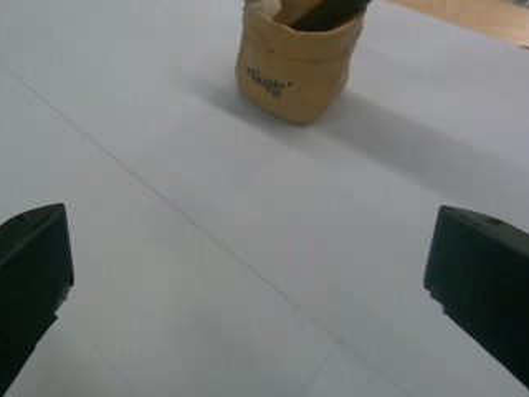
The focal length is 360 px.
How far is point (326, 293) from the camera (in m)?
0.205
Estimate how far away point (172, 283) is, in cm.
21.6
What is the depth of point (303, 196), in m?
0.241
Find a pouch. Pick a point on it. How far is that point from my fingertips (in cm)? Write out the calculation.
Where the fingertips would meet: pixel (242, 219), depth ≈ 11.2 cm
Pouch: pixel (295, 70), depth ≈ 23.2 cm
Forward = object depth − fingertip depth = 23.2 − 11.2 = 12.0 cm
Right of the fingertips ≈ 4.3 cm
Down from the fingertips ≈ -8.9 cm
Distance = √(forward² + right² + down²) = √(12.0² + 4.3² + (-8.9)²) = 15.5 cm
